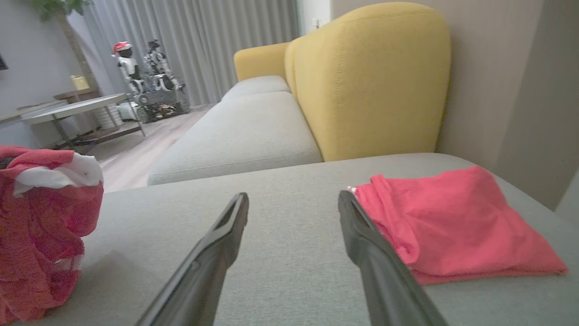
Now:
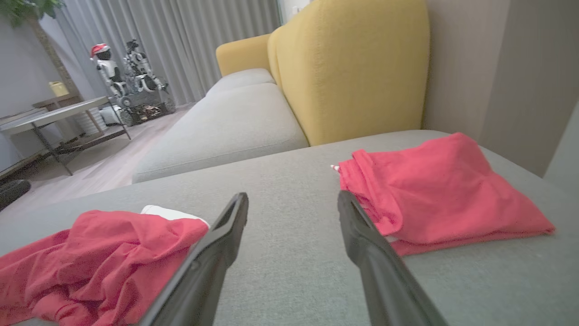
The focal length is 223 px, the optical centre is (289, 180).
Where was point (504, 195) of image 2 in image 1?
[518, 232]
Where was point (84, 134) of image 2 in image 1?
[100, 127]
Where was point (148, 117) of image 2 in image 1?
[163, 115]
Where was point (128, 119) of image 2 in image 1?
[143, 116]
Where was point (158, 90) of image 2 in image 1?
[175, 90]
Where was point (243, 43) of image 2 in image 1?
[261, 50]
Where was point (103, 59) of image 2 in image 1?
[125, 57]
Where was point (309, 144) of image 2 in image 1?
[323, 158]
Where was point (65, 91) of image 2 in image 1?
[86, 85]
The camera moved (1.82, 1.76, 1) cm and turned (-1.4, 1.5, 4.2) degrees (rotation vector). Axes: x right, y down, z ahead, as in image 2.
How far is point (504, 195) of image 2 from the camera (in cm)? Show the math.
Same point in image 1: (518, 232)
Lens distortion: too large to triangulate
Estimated depth ≈ 23.8 cm
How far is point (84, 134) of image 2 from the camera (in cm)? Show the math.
Same point in image 1: (100, 127)
Lens distortion: too large to triangulate
Estimated depth ≈ 291.3 cm
